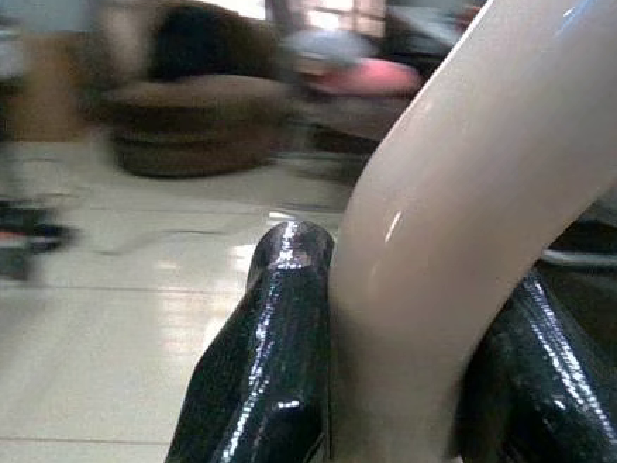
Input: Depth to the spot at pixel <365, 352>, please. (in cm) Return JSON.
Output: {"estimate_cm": 7.1}
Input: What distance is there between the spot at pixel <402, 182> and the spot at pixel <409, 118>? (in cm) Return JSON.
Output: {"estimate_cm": 0.9}
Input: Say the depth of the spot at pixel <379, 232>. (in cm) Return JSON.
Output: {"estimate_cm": 6.6}
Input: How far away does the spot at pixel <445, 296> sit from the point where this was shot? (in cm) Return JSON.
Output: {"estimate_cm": 6.4}
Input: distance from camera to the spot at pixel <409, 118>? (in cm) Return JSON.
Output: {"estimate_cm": 6.7}
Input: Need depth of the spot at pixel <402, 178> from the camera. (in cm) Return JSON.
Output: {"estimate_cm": 6.4}
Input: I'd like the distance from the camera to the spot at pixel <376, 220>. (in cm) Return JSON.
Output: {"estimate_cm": 6.6}
